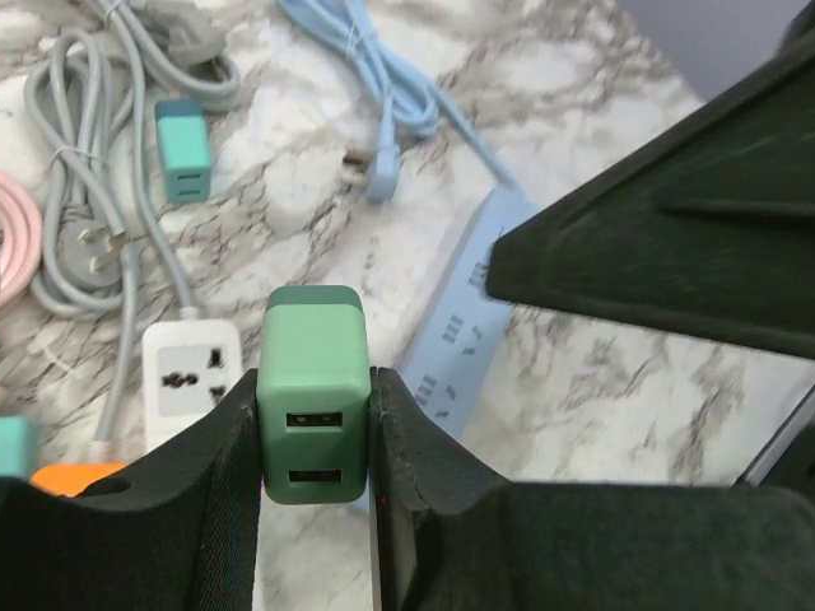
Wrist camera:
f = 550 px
Input: If x increases rightward in the image, is the image x of the green charger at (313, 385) minus the image x of the blue power strip negative or positive?
Output: negative
Input: If the arm picks up the green charger and sets it down on the blue power strip, is its sideways motion in the image leftward?
Output: no
Input: Does the green charger fail to be nearer the camera than the blue power strip?
Output: no
